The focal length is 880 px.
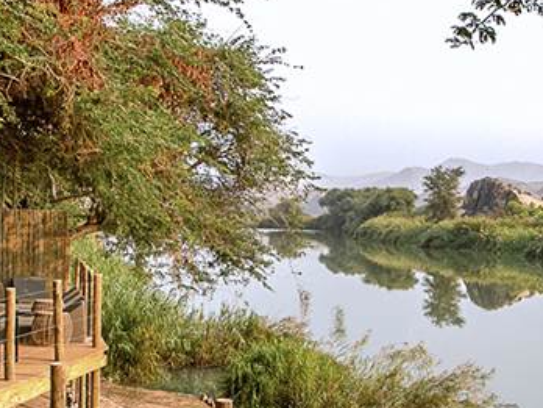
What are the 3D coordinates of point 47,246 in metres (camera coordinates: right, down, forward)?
(-3.13, 0.59, 11.99)

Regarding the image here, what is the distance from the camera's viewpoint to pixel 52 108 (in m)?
11.7

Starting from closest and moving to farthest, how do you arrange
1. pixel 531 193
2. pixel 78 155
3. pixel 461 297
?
pixel 78 155 < pixel 461 297 < pixel 531 193

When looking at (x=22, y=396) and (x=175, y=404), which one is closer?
(x=22, y=396)

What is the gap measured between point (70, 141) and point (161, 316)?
15.1 feet

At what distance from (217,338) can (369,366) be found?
11.5ft

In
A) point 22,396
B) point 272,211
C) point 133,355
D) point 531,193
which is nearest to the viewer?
point 22,396

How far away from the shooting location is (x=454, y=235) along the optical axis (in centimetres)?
4695

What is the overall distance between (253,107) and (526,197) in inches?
1782

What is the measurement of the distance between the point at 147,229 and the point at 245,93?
423cm

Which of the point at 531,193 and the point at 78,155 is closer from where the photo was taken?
the point at 78,155

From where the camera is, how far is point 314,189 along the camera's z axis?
1735 centimetres

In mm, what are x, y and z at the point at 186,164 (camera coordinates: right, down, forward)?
(-1440, -654, 14722)

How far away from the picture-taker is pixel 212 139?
53.7 ft

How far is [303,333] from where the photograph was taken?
15103 millimetres

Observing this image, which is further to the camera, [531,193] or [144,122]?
[531,193]

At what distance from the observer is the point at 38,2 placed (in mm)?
11151

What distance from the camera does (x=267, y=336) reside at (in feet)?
48.8

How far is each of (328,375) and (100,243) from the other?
936 centimetres

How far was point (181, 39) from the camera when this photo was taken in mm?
14863

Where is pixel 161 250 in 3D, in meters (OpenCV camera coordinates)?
(-1.78, 0.76, 14.03)

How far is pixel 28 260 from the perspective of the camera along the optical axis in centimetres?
1196

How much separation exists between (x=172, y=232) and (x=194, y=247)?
1368 millimetres
